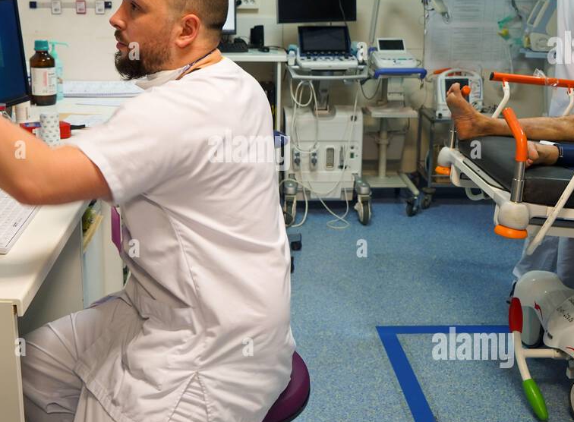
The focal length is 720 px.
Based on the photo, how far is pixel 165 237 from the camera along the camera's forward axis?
4.42ft

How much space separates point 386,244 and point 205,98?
2.65 m

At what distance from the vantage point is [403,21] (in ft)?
15.1

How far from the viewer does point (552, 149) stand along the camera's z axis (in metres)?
2.19

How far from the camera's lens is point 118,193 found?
46.8 inches

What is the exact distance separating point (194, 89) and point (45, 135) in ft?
3.24

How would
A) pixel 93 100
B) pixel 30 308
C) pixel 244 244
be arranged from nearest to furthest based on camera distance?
pixel 244 244
pixel 30 308
pixel 93 100

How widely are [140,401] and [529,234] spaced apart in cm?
132

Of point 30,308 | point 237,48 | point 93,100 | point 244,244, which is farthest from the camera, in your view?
point 237,48

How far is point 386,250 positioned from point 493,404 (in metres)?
1.39

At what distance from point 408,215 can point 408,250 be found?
59 cm

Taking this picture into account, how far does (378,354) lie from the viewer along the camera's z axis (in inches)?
107

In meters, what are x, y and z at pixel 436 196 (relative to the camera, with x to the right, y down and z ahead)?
(0.95, -0.10, 4.66)

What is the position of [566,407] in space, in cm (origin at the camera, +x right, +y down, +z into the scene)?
(91, 64, 244)

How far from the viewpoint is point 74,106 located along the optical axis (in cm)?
268

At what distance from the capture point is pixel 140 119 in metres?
1.20

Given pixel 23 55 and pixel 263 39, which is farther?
pixel 263 39

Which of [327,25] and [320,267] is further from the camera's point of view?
[327,25]

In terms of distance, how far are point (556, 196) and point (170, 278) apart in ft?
4.03

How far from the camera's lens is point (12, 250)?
1460 millimetres

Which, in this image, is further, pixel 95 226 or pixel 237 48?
pixel 237 48

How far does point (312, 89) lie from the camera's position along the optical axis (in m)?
4.19

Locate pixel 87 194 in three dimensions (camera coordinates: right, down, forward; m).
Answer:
(-0.33, -0.03, 1.17)
